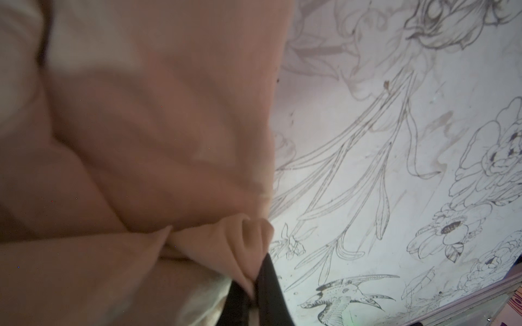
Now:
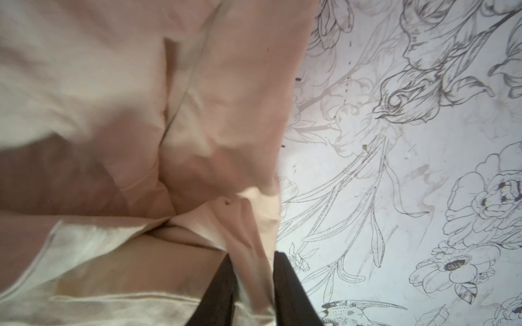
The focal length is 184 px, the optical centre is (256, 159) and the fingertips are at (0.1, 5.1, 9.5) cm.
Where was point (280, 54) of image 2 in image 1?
out of view
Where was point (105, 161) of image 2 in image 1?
out of view
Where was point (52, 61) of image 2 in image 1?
out of view
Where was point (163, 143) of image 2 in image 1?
[47, 59]
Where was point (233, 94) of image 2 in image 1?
out of view
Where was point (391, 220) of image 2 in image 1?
[400, 184]
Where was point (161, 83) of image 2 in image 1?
out of view
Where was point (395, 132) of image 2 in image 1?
[426, 62]
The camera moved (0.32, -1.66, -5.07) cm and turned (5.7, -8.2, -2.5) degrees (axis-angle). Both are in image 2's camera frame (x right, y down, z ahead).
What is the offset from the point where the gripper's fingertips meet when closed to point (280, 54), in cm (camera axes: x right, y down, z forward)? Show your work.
In image 1: out of view, so can't triangulate
Estimated depth ~ 10.9 cm
Right of the camera ~ 1.4 cm
Down from the camera ~ -5.8 cm
Offset = (right, down, depth) - fingertips = (1.4, -5.8, 10.9) - (0.1, 5.1, 9.5) = (1.3, -10.9, 1.4) cm
If I closed now, would that point be between the fingertips? no
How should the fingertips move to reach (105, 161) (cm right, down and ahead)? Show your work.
In image 1: out of view, so can't triangulate
Estimated depth ~ 11.3 cm
Right of the camera = (x - centre x) * depth / focal length = (105 - 256) * 11.3 / 184 = -9.3 cm
Down from the camera = (y - centre y) * depth / focal length = (161 - 159) * 11.3 / 184 = 0.1 cm
Offset = (right, down, depth) - fingertips = (-9.3, 0.1, 11.3) - (0.1, 5.1, 9.5) = (-9.4, -5.0, 1.8) cm
If I closed now, would that point be between the fingertips? no
